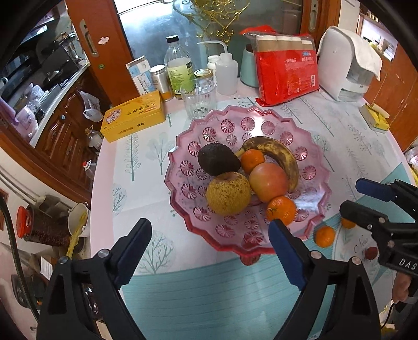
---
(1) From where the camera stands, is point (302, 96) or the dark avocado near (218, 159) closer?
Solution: the dark avocado near (218, 159)
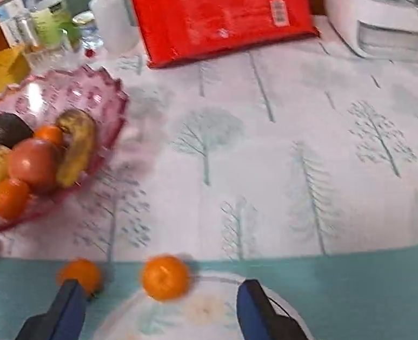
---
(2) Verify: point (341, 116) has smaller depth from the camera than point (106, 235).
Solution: no
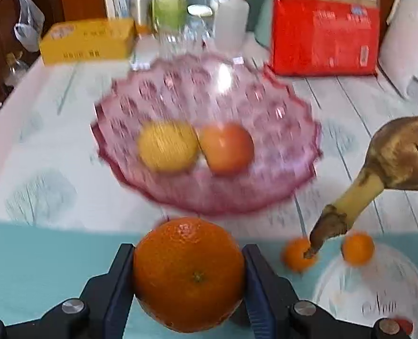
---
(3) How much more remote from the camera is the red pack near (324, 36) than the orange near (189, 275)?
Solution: 385 millimetres
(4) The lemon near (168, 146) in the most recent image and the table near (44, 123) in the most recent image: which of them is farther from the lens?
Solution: the table
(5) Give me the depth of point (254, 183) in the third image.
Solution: 341 millimetres
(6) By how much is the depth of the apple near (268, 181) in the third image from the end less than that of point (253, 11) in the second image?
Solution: 244 millimetres
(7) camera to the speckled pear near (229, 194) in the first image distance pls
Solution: 219 millimetres
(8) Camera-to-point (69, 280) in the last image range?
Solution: 268 millimetres
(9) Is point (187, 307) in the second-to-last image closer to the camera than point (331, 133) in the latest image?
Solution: yes
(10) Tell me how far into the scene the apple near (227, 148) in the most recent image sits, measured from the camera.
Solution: 324 millimetres
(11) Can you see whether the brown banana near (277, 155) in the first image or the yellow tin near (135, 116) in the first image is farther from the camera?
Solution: the yellow tin
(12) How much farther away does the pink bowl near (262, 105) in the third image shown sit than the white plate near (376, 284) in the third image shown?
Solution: 113 millimetres
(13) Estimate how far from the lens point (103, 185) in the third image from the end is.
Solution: 329 millimetres
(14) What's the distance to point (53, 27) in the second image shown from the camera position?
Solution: 534 millimetres
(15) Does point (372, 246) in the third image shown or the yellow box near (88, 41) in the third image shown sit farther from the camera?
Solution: the yellow box near (88, 41) in the third image shown
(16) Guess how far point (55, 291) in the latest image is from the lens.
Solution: 257 millimetres
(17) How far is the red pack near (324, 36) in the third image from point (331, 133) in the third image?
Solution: 194 millimetres
